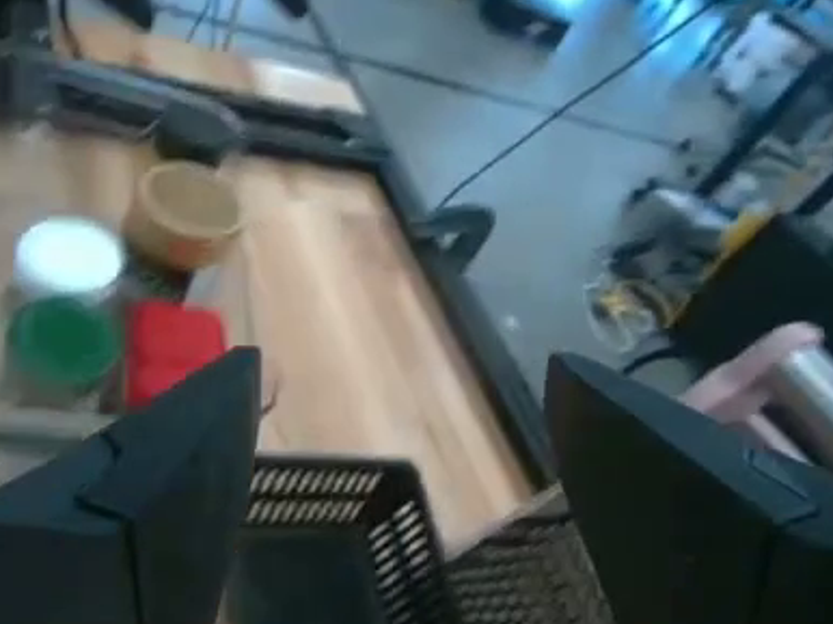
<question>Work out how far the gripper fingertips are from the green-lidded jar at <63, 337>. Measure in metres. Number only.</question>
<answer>0.216</answer>
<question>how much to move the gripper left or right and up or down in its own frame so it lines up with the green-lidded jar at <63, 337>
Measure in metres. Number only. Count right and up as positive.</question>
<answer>-0.128, -0.075</answer>
